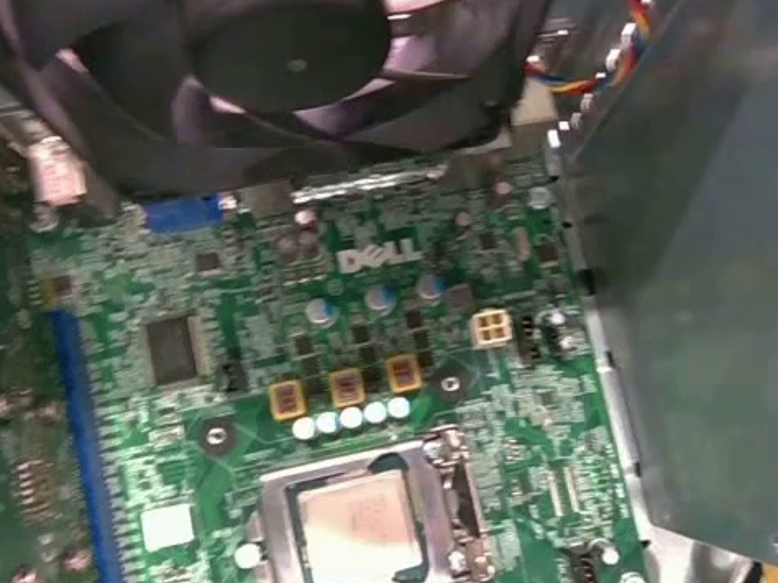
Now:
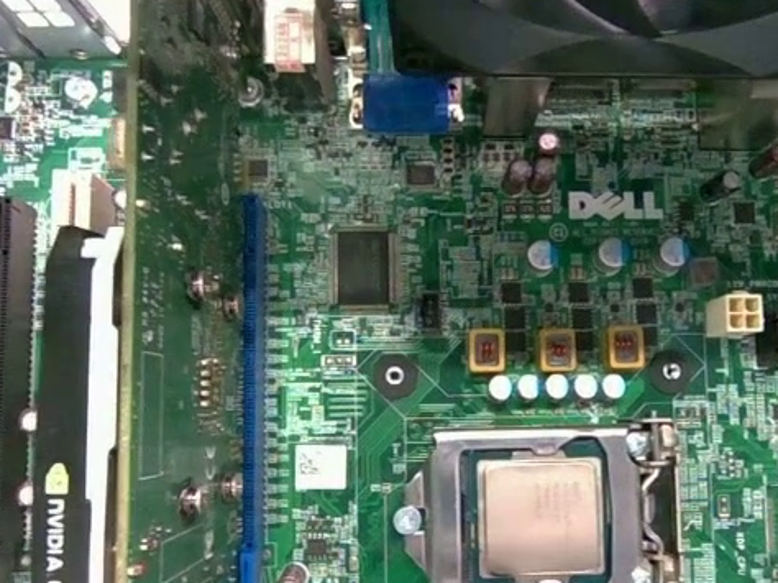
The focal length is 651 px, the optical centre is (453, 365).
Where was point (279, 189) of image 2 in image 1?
[87, 297]
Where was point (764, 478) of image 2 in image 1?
[543, 456]
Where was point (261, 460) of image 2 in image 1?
[110, 533]
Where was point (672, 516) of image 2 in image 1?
[470, 504]
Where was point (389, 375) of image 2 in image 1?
[212, 436]
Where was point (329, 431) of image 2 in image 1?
[168, 494]
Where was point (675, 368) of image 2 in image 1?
[453, 381]
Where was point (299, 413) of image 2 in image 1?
[139, 484]
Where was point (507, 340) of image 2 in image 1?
[306, 387]
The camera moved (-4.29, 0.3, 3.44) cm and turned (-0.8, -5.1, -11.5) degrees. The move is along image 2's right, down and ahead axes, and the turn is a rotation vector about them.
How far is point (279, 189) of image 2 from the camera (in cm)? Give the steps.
Same point in image 1: (87, 297)
Lens distortion: small
With the camera's turn undone = (87, 297) rotated by (0.8, 5.1, 11.5) degrees = (179, 228)
Shift in x = 179 - 279 = -100 px
Pixels from centre = 179 - 453 = -274 px
Depth = (focal length × move right - pixels from centre × move ahead) / shift = (651 × (-4.29) - (-274) × 3.44) / (-100) = (-2792.79 - (-942.56)) / (-100) = -1850.23 / (-100) = 18.5 cm
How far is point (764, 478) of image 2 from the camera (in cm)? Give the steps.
Same point in image 1: (543, 456)
Lens distortion: small
With the camera's turn undone = (543, 456) rotated by (0.8, 5.1, 11.5) degrees = (583, 470)
Shift in x = 583 - 764 = -181 px
Pixels from centre = 583 - 453 = 130 px
Depth = (focal length × move right - pixels from centre × move ahead) / shift = (651 × (-4.29) - 130 × 3.44) / (-181) = (-2792.79 - 447.2) / (-181) = -3239.99 / (-181) = 17.9 cm
